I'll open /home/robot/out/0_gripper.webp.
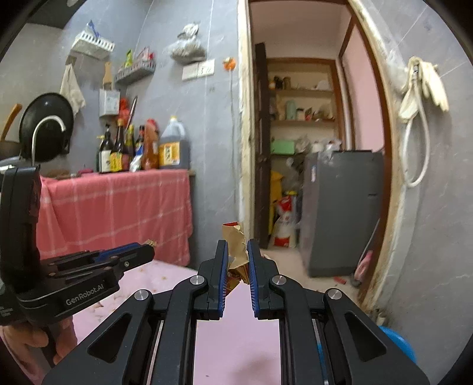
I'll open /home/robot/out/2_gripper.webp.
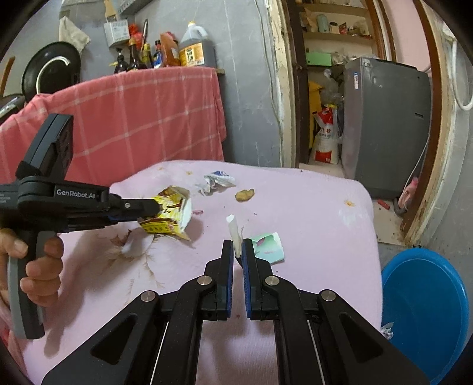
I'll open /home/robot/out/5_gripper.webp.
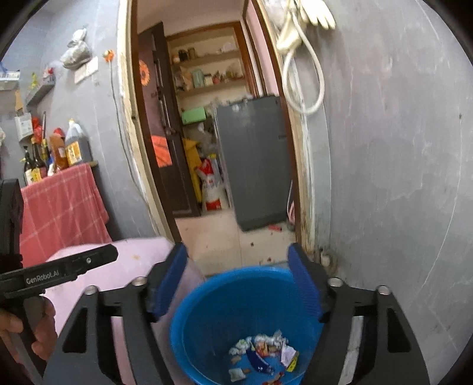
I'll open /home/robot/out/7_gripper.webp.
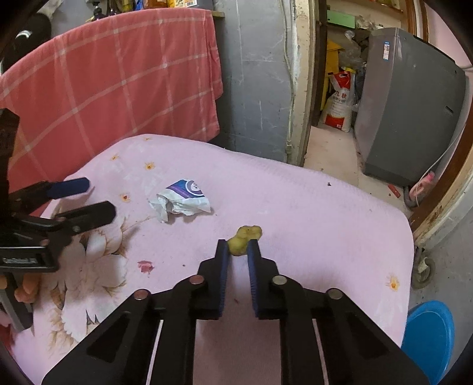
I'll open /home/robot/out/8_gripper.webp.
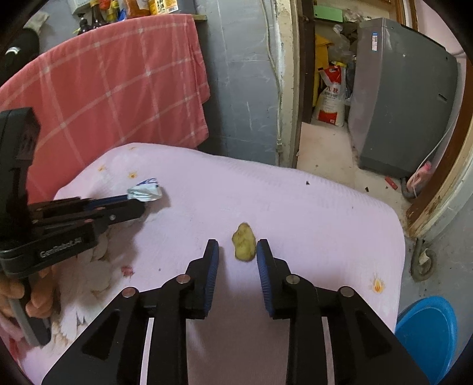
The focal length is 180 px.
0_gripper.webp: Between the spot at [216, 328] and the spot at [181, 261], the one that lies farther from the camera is the spot at [181, 261].
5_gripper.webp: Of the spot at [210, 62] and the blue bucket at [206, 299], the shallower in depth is the blue bucket at [206, 299].
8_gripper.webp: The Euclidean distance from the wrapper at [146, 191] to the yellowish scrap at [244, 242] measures 0.10 m.
